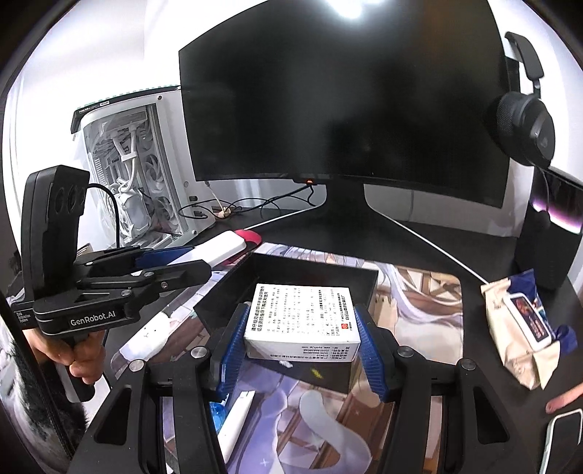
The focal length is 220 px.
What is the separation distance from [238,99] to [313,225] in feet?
1.035

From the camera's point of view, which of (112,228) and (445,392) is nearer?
(445,392)

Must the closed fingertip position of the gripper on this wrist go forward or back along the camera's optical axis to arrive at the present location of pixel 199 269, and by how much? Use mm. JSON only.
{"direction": "forward", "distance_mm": 23}

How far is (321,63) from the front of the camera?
230mm

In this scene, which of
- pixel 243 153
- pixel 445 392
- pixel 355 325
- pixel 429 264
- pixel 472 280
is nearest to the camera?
pixel 445 392

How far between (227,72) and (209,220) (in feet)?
1.307

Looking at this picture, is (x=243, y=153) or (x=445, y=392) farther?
(x=243, y=153)

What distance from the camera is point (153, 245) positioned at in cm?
47.0

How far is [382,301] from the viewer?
0.288 m

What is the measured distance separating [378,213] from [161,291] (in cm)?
43.7

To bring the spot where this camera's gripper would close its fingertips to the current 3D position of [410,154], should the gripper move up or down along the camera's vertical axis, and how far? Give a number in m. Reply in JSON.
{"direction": "up", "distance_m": 0.169}

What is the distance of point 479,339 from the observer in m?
0.198

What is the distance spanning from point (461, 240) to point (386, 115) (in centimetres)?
30.4

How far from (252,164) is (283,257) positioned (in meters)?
0.207

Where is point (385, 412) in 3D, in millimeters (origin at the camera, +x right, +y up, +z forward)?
(80, -151, 163)

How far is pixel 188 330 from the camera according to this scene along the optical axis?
0.932ft

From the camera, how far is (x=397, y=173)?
0.904 feet

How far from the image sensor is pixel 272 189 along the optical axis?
66.2cm

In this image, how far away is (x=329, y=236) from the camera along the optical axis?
45.7cm

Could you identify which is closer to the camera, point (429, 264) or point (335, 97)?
point (335, 97)

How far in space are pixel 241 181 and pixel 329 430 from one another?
725mm

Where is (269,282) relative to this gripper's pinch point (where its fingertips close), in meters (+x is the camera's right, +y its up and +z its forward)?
(-0.048, -0.005, 0.190)

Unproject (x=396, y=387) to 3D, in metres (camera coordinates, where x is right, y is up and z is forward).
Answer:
(0.032, -0.045, 0.061)

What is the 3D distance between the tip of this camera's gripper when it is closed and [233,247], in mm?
82

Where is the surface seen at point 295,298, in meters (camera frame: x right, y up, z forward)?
(-0.003, -0.024, 0.116)

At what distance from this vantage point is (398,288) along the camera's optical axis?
0.303m

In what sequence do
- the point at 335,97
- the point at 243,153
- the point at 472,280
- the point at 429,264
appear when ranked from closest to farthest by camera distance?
1. the point at 335,97
2. the point at 472,280
3. the point at 429,264
4. the point at 243,153
